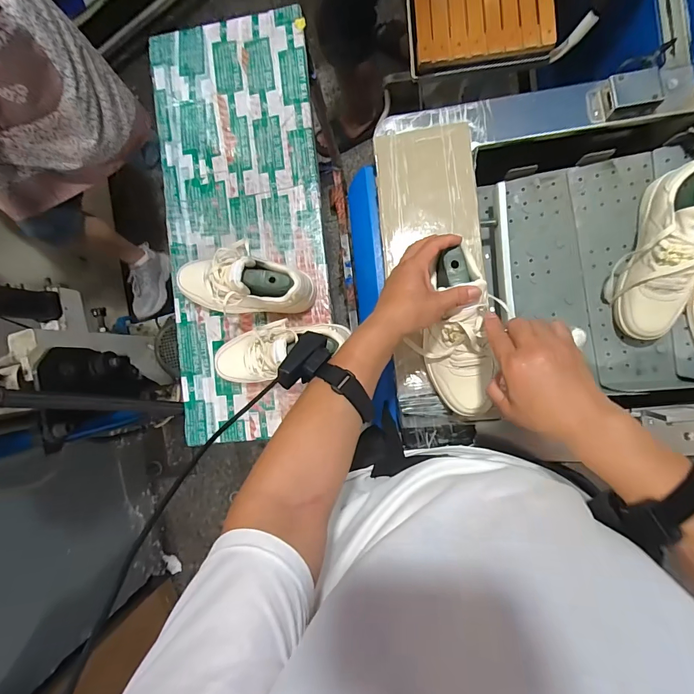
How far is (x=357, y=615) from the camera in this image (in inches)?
9.53

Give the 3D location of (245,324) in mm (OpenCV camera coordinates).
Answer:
(-202, -44, 761)

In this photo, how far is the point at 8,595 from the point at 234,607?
1.469 metres

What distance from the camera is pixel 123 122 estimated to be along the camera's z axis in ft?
2.978

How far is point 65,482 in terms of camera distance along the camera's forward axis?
1.228 metres

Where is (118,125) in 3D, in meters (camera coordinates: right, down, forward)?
(-0.535, -0.519, 0.891)

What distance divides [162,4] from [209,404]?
5.046 ft

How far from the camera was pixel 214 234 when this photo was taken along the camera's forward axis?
0.761m

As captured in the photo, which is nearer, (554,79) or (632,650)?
(632,650)

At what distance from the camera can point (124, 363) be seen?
0.916 meters

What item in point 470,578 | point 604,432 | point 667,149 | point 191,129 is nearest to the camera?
point 470,578

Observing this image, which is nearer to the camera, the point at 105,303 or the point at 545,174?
the point at 545,174

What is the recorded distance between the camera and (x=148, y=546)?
4.749ft

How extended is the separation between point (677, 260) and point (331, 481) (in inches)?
22.49

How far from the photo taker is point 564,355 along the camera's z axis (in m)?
0.398

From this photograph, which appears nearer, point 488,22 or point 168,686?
point 168,686

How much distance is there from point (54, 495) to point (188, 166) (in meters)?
1.099

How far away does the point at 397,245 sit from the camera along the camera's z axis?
2.096 ft

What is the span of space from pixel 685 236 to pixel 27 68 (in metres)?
1.106

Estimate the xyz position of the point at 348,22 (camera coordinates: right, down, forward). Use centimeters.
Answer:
(0.5, -83.5, 97.8)

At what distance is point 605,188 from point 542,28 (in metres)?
0.377

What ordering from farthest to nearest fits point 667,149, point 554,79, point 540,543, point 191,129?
1. point 554,79
2. point 191,129
3. point 667,149
4. point 540,543

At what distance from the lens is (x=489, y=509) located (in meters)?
0.344
